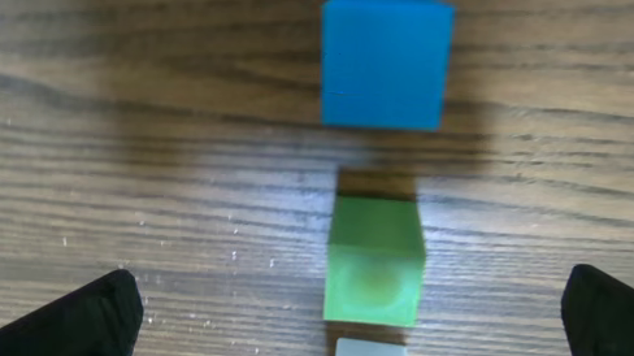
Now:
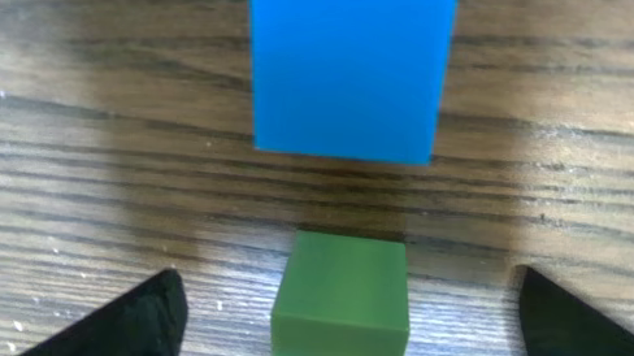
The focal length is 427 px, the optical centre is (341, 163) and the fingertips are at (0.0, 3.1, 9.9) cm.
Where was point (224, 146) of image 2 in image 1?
[281, 132]
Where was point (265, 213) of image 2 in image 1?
[310, 184]
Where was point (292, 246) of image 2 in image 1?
[333, 209]
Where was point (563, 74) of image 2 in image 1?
[525, 69]
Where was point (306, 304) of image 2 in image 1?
[352, 240]
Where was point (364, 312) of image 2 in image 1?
[394, 244]
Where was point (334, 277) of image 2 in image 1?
[369, 224]
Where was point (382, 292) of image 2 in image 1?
[405, 234]
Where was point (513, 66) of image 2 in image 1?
[490, 65]
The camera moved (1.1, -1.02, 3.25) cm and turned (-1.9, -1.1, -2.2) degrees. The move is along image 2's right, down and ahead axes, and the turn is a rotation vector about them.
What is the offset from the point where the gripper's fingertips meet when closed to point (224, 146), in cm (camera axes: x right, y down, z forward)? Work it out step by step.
In image 1: (281, 132)
Lens distortion: small
With the camera's turn undone = (281, 132) rotated by (1.9, 1.1, 2.2) degrees = (291, 116)
Parallax in x = 291 − 224 = 67 px
Pixels from centre = 291 − 341 = -50 px
Depth = (focal length × move right − pixels from centre × move ahead) ÷ parallax = (427 × 1.1 − (-50) × 3.25) ÷ 67 = (469.7 − (-162.5)) ÷ 67 = 632.2 ÷ 67 = 9.4 cm
Right of the camera = (x − centre x) × depth ÷ focal length = (224 − 341) × 9.4 ÷ 427 = -2.6 cm
Down from the camera = (y − centre y) × depth ÷ focal length = (146 − 163) × 9.4 ÷ 427 = -0.4 cm
Offset = (right, down, depth) − fingertips = (-2.6, -0.4, 9.4) − (0.0, 3.1, 9.9) = (-2.6, -3.5, -0.5) cm
Between the fingers? no
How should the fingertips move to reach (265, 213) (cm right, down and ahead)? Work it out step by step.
In image 1: (310, 184)
Lens distortion: small
With the camera's turn undone = (310, 184) rotated by (1.9, 1.1, 2.2) degrees = (318, 169)
Parallax in x = 318 − 265 = 53 px
Pixels from centre = 318 − 341 = -23 px
Depth = (focal length × move right − pixels from centre × move ahead) ÷ parallax = (427 × 1.1 − (-23) × 3.25) ÷ 53 = (469.7 − (-74.75)) ÷ 53 = 544.45 ÷ 53 = 10.3 cm
Right of the camera = (x − centre x) × depth ÷ focal length = (265 − 341) × 10.3 ÷ 427 = -1.8 cm
Down from the camera = (y − centre y) × depth ÷ focal length = (213 − 163) × 10.3 ÷ 427 = 1.2 cm
Offset = (right, down, depth) − fingertips = (-1.8, 1.2, 10.3) − (0.0, 3.1, 9.9) = (-1.8, -1.9, 0.4) cm
Between the fingers? maybe
